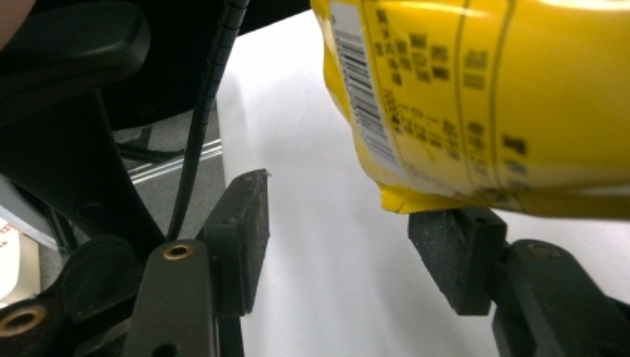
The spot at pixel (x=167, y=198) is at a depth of 1097 mm.
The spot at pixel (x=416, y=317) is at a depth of 142 mm.
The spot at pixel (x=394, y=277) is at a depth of 155 mm.
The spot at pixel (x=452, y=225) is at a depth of 79 mm.
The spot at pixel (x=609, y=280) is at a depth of 133 mm.
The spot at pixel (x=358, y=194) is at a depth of 186 mm.
